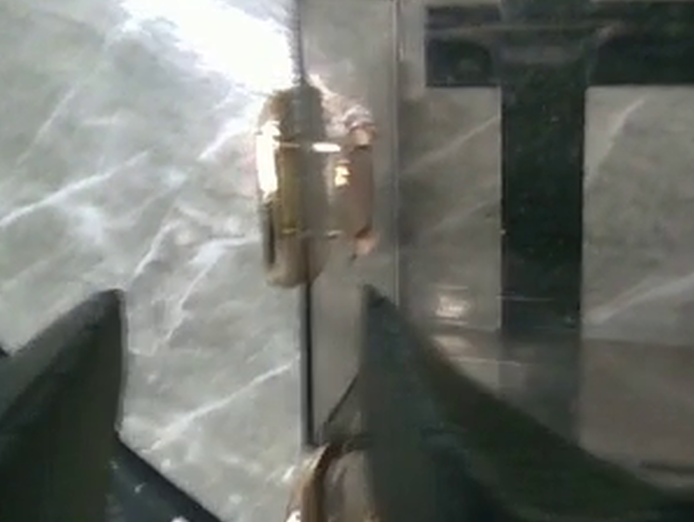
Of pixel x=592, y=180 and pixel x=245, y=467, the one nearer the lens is pixel x=592, y=180.
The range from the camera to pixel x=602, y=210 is 0.20 meters.
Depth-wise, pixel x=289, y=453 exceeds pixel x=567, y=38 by 0.04 meters.
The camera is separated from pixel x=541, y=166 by 0.20 meters.
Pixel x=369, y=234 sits 0.19 meters from the camera.
